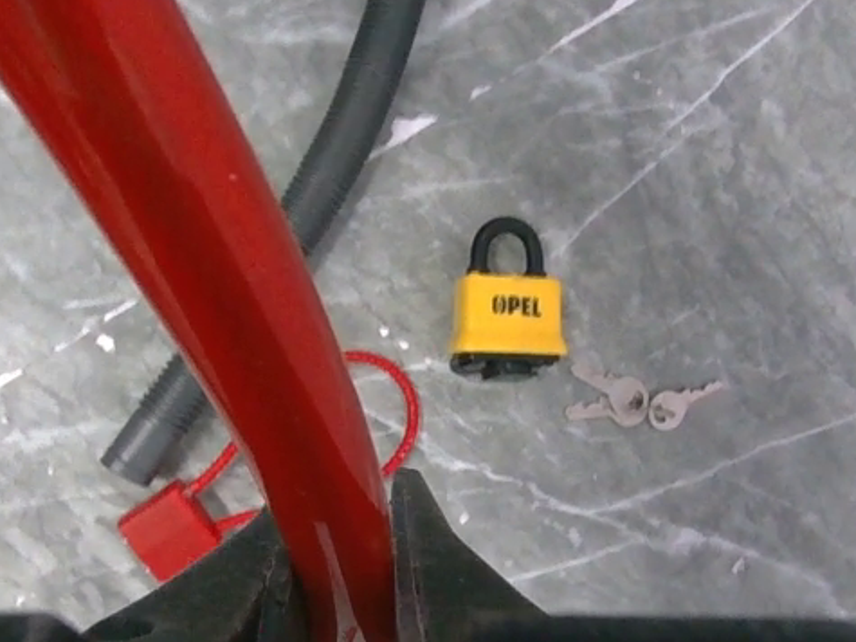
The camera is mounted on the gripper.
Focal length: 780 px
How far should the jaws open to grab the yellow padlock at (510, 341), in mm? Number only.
47

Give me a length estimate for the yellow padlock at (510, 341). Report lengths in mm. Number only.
72

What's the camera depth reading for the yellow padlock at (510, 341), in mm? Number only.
333

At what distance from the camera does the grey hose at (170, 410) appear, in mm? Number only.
324

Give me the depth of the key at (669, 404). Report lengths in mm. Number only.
371

